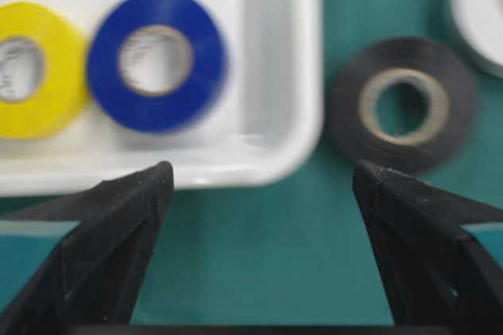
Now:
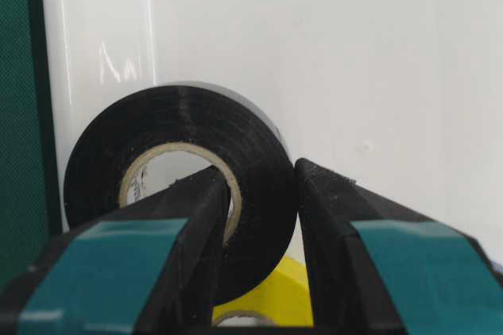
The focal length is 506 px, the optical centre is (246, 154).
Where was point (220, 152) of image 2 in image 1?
moved
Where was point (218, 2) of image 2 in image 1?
out of view
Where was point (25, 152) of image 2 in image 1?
out of view
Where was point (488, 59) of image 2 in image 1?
out of view
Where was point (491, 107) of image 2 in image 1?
out of view
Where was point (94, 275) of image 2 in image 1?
on the gripper
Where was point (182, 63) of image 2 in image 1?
out of view
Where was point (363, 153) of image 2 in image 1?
out of view
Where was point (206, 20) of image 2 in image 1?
out of view
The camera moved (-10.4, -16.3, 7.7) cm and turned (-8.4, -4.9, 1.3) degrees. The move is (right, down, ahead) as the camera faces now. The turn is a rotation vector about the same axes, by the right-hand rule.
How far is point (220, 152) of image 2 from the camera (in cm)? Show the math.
Same point in image 1: it moved, so can't triangulate
Depth ≈ 13.8 cm
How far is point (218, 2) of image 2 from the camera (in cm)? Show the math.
Same point in image 1: out of view, so can't triangulate
Depth ≈ 20.4 cm
